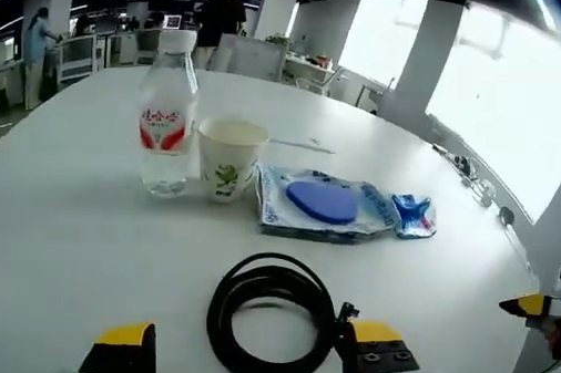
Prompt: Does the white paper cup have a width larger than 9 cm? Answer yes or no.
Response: no

